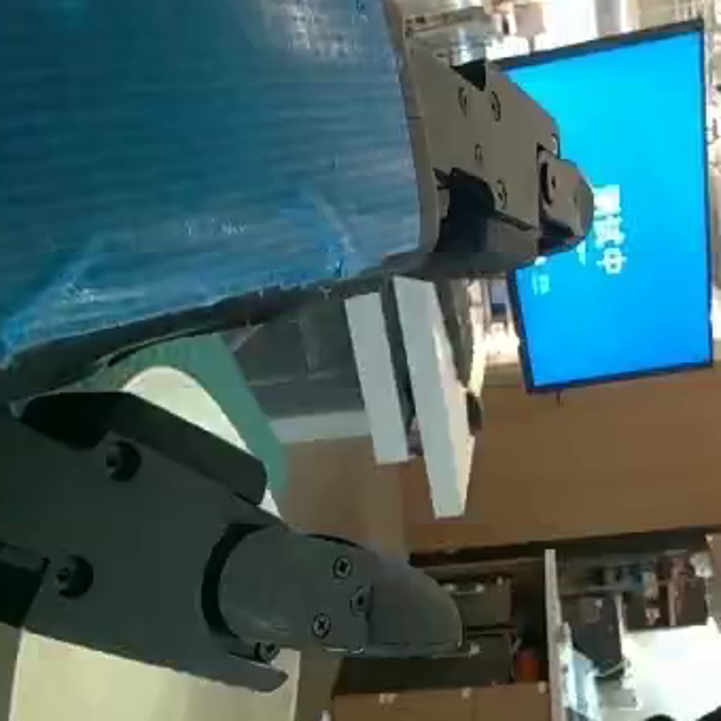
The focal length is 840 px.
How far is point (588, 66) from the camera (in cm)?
127.0
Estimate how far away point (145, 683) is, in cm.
40.9
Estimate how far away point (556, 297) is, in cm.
147.8
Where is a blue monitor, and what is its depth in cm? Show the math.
Pixel: (611, 308)
Opposite edges: (603, 40), (615, 377)
Apparent size = sqrt((615 - 603)**2 + (377 - 40)**2) = 337 px
Real size ~ 56.8 cm
Depth = focal length * real size / apparent size = 840 * 56.8 / 337 = 141.6 cm
